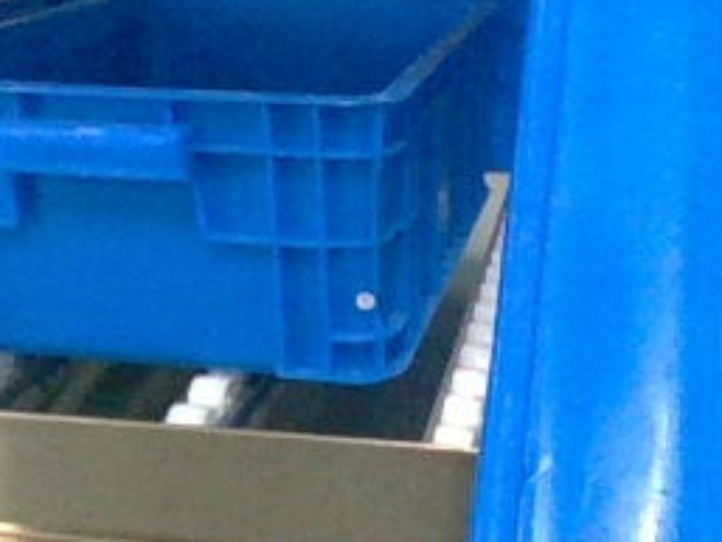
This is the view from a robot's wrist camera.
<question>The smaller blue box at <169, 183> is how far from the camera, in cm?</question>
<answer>Around 62.2 cm.</answer>
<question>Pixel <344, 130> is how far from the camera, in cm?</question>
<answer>Around 58.8 cm.</answer>
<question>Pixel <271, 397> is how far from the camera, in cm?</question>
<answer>Around 69.3 cm.</answer>
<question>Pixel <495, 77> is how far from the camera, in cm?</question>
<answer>Around 100.8 cm.</answer>
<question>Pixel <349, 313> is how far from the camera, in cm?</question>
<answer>Around 63.1 cm.</answer>
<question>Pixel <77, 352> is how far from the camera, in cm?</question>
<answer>Around 68.8 cm.</answer>
